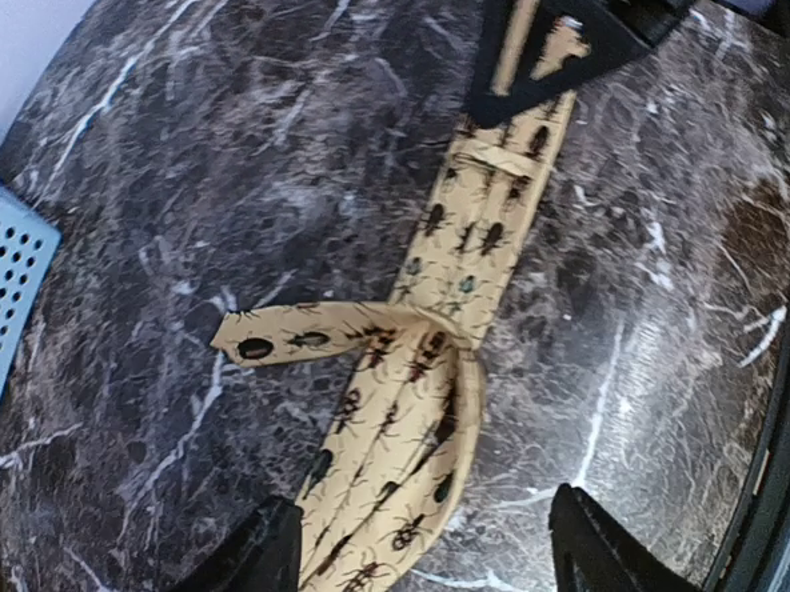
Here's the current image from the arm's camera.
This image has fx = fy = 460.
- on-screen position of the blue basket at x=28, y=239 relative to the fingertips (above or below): above
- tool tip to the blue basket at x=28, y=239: 340 millimeters
